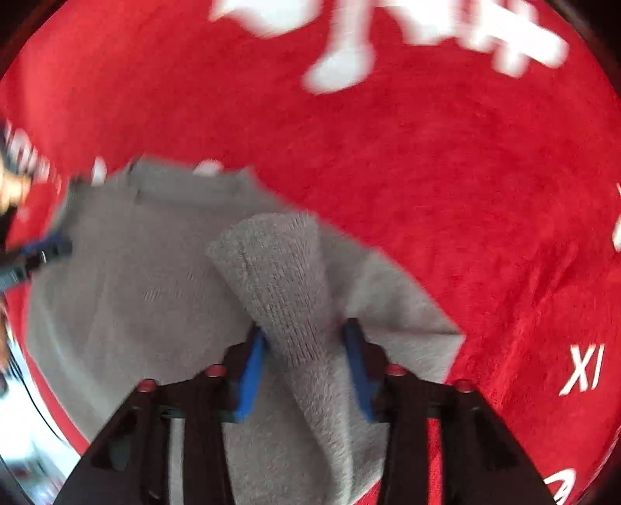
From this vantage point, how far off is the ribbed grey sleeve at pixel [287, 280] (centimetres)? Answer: About 12.3 centimetres.
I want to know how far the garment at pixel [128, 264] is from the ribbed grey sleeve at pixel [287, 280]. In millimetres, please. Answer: It comes to 151 millimetres.
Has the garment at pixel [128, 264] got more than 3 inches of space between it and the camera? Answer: yes
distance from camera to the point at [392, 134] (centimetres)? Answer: I'd say 13.0 centimetres.
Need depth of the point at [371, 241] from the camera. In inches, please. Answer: The point at [371, 241] sits about 6.4 inches away.
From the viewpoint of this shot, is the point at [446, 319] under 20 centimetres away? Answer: yes
